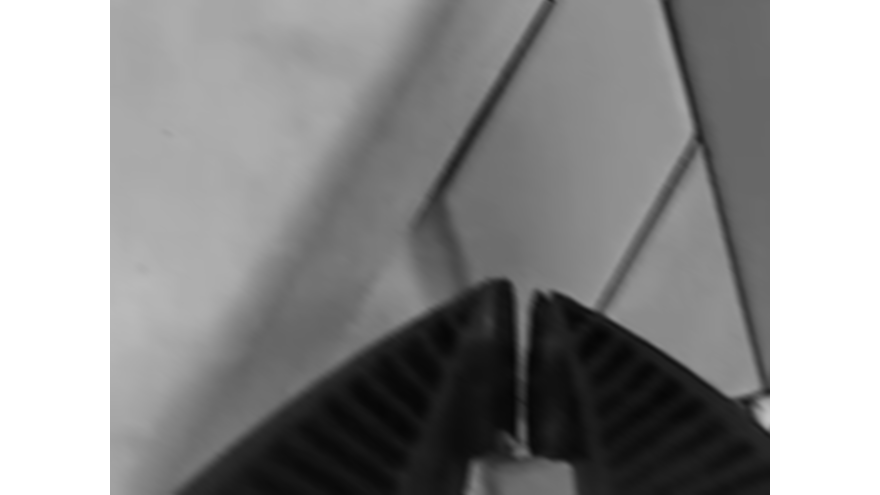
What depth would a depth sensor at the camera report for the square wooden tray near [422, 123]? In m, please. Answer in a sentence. The distance from the camera to the square wooden tray near [422, 123] is 0.139 metres.
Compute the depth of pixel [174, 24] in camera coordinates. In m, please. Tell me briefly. Pixel [174, 24] appears at a camera distance of 0.143 metres.
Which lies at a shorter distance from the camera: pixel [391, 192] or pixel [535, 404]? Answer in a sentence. In the depth comparison of pixel [391, 192] and pixel [535, 404], the closer one is pixel [535, 404].
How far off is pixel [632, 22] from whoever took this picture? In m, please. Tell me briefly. Pixel [632, 22] has a depth from the camera of 0.133 metres.
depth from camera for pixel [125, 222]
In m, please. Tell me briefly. Pixel [125, 222] lies at roughly 0.147 metres from the camera.
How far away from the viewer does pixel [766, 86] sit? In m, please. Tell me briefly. The camera is separated from pixel [766, 86] by 0.133 metres.
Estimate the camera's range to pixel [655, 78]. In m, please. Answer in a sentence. From the viewpoint of this photo, pixel [655, 78] is 0.134 metres away.
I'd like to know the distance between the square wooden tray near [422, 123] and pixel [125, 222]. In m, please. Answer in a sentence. The vector from the square wooden tray near [422, 123] to pixel [125, 222] has a length of 0.041 metres.
